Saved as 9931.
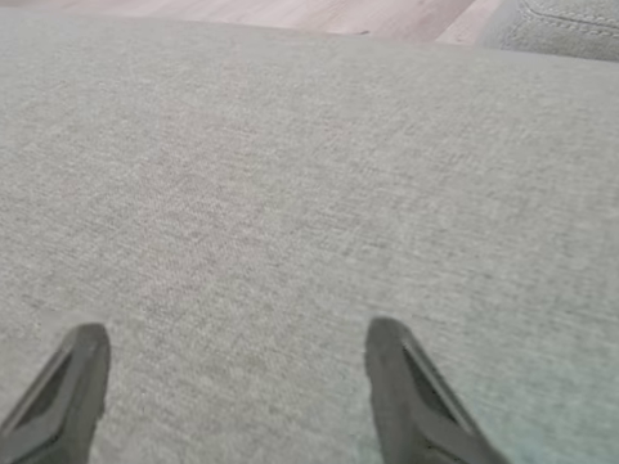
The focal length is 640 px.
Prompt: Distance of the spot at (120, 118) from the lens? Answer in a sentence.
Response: In camera coordinates, the spot at (120, 118) has a depth of 8.6in.

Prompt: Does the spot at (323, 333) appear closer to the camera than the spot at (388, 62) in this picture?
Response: Yep.

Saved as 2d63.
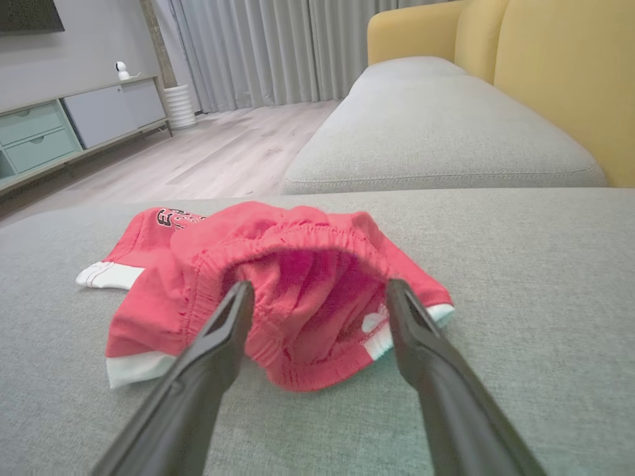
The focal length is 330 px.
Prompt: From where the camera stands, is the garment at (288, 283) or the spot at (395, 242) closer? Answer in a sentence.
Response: Of the garment at (288, 283) and the spot at (395, 242), the shallower in depth is the garment at (288, 283).

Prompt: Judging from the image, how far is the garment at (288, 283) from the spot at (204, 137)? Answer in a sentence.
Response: The distance from the garment at (288, 283) to the spot at (204, 137) is 113.4in.

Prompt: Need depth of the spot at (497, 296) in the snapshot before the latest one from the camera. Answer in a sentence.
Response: The spot at (497, 296) in the snapshot before the latest one has a depth from the camera of 5.3in.

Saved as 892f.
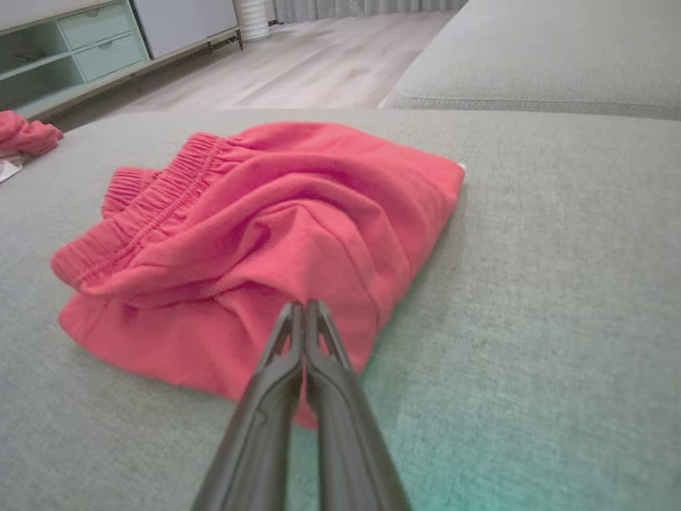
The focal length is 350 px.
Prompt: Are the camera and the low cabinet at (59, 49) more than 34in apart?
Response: Yep.

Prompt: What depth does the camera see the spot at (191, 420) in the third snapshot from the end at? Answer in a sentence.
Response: The spot at (191, 420) in the third snapshot from the end is at a depth of 4.4in.

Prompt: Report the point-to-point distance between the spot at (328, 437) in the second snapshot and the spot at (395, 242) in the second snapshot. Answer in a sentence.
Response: The Euclidean distance from the spot at (328, 437) in the second snapshot to the spot at (395, 242) in the second snapshot measures 6.7in.

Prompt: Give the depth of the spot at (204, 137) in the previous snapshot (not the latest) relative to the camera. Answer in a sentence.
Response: The spot at (204, 137) in the previous snapshot (not the latest) appears at a camera distance of 108.4in.

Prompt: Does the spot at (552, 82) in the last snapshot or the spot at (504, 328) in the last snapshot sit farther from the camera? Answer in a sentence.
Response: Comparing how far the spot at (552, 82) in the last snapshot and the spot at (504, 328) in the last snapshot are from the camera, the farther is the spot at (552, 82) in the last snapshot.

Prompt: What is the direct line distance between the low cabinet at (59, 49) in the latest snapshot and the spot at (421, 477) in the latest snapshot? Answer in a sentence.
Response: The actual distance between the low cabinet at (59, 49) in the latest snapshot and the spot at (421, 477) in the latest snapshot is close to 91.8in.

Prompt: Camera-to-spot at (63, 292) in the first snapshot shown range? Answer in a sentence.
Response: From where the picture was taken, the spot at (63, 292) in the first snapshot shown is about 5.6in away.

